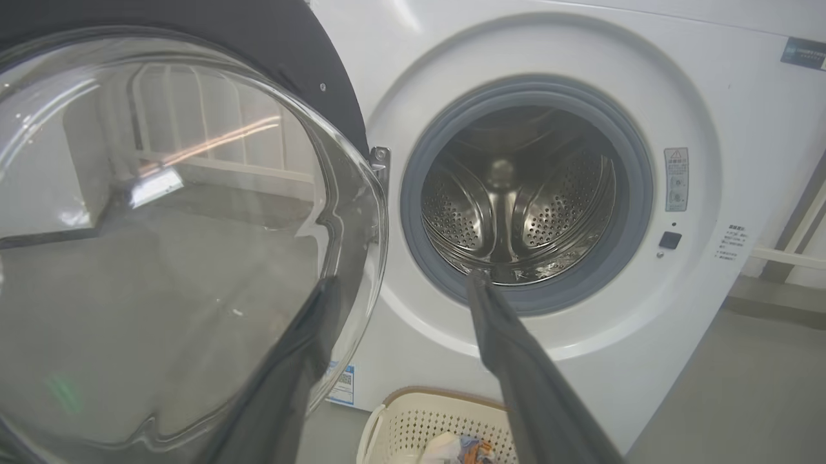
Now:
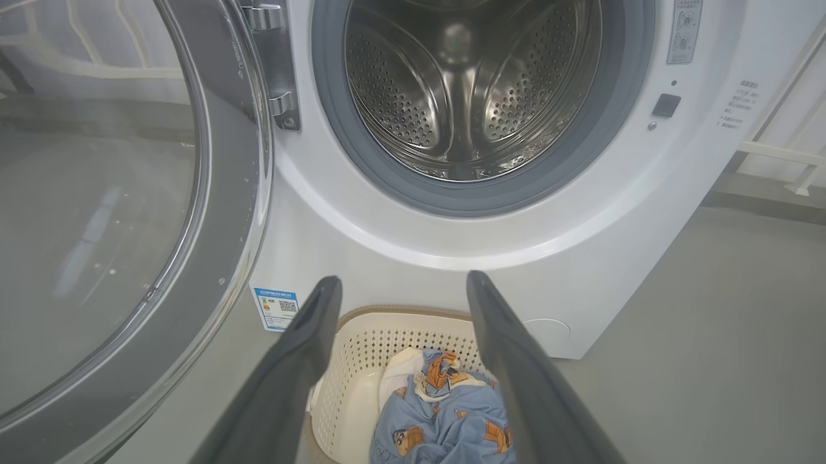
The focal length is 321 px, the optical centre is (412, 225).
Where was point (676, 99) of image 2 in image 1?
[678, 236]
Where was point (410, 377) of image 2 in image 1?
[448, 462]
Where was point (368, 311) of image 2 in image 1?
[413, 391]
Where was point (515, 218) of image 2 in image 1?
[549, 320]
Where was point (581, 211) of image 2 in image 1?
[606, 319]
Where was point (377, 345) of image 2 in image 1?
[418, 426]
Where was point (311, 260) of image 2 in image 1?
[372, 338]
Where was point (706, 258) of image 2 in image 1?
[754, 373]
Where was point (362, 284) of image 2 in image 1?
[412, 365]
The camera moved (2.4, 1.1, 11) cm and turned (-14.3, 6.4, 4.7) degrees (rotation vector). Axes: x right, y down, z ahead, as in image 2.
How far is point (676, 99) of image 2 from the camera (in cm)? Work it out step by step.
Same point in image 1: (678, 236)
Lens distortion: too large to triangulate
Depth ~ 30.8 cm
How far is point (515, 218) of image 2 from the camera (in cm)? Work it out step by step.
Same point in image 1: (549, 320)
Lens distortion: small
Without the rotation = (549, 320) rotated by (14.3, -6.4, -4.7) degrees = (508, 226)
Shift in y = 226 - 218 = 8 px, too small to triangulate
Depth ~ 40.7 cm
